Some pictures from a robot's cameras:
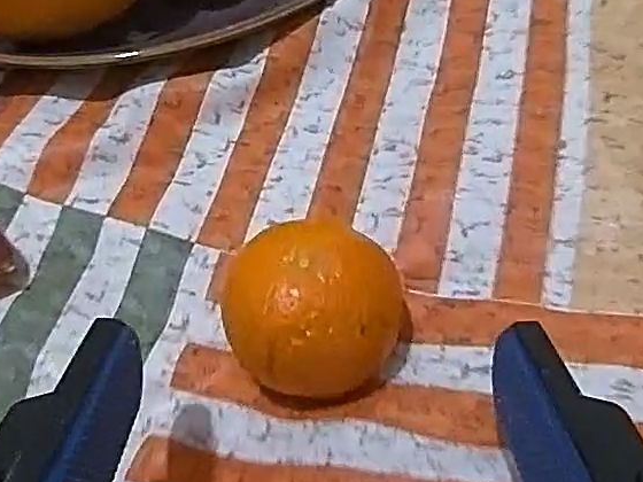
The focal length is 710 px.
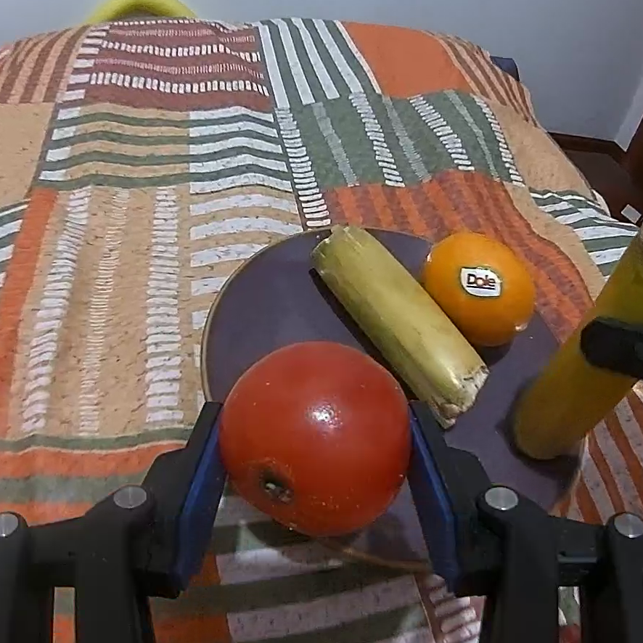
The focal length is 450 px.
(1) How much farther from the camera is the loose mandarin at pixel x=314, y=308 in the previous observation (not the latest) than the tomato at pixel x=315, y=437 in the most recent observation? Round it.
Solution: 4 centimetres
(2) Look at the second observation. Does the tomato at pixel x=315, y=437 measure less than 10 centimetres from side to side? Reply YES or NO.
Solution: YES
